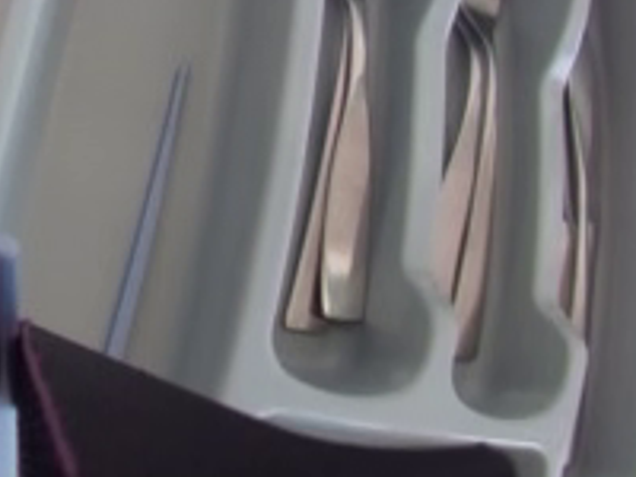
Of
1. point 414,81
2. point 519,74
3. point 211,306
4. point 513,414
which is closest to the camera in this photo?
point 211,306

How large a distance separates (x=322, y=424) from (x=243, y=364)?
33 millimetres

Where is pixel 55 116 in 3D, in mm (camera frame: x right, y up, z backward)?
(-88, 41, -229)

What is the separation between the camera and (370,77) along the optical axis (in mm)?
279

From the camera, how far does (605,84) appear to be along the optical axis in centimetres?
33.9

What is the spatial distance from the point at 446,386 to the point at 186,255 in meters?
0.098

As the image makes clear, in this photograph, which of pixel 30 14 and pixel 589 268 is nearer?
pixel 30 14

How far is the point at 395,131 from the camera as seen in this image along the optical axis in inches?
10.69

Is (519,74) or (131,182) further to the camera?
(519,74)

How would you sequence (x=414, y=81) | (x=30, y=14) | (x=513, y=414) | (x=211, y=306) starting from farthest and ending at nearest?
(x=414, y=81), (x=513, y=414), (x=211, y=306), (x=30, y=14)

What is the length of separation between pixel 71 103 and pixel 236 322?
3.82 inches

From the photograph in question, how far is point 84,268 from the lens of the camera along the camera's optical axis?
8.93 inches

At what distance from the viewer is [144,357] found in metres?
0.230

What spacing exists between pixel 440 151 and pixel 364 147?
0.029 metres

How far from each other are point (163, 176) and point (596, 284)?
20.4 cm

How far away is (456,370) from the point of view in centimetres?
28.4

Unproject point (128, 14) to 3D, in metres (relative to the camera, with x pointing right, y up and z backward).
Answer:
(-0.066, 0.081, -0.246)

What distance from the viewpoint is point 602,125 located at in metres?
0.336

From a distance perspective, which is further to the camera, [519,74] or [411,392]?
[519,74]

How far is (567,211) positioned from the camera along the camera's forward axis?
1.039 ft

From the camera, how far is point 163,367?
232mm

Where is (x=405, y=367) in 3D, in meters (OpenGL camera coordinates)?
(0.029, -0.040, -0.227)

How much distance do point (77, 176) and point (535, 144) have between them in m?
0.185
